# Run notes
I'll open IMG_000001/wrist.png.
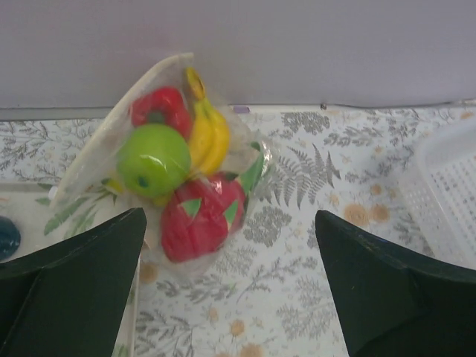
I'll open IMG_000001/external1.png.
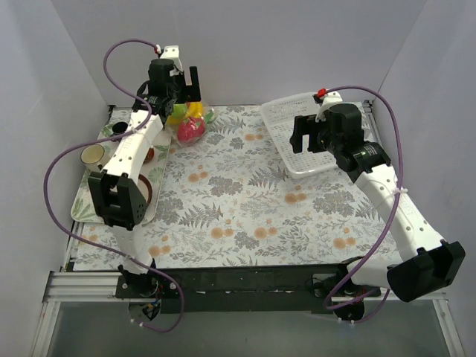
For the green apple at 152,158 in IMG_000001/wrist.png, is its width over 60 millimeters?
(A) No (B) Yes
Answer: (B) Yes
